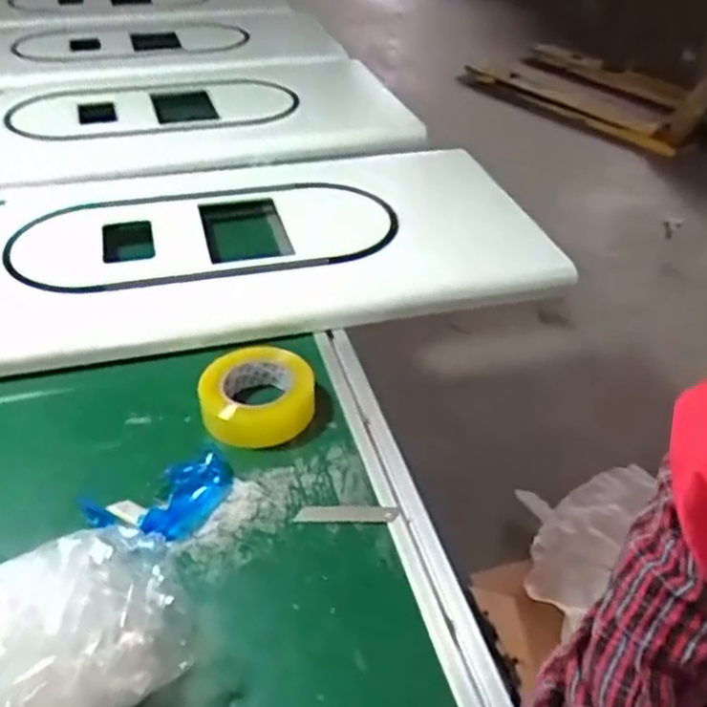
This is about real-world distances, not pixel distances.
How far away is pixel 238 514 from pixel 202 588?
0.088 m

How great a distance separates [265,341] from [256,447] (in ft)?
0.598

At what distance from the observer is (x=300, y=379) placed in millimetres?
820

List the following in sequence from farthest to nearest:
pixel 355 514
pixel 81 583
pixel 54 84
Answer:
pixel 54 84 > pixel 355 514 > pixel 81 583

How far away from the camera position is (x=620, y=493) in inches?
63.56

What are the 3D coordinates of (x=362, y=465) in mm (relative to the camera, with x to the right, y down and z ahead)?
(10, 122, 787)

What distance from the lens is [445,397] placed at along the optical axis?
219.9cm

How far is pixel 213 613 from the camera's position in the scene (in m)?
0.639

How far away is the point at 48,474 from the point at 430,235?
63.5cm

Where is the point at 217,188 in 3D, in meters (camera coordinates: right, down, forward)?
(-0.222, -0.268, 1.179)

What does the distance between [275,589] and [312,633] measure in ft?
0.184

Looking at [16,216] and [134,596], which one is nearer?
[134,596]

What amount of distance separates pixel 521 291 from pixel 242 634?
0.662 metres

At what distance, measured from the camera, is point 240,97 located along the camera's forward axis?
4.979 feet

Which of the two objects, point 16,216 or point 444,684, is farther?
point 16,216

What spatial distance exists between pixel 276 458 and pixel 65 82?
111.2cm

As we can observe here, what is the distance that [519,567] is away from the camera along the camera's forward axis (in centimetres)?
157.7

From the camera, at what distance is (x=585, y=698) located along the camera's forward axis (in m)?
0.414

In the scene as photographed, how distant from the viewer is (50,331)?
1.093 metres

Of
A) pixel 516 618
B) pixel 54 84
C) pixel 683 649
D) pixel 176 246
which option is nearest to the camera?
pixel 683 649

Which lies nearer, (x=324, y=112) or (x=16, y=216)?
(x=16, y=216)

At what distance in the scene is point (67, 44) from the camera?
1.904 m

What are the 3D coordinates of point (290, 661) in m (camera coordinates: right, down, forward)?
(-0.053, 0.259, 0.609)
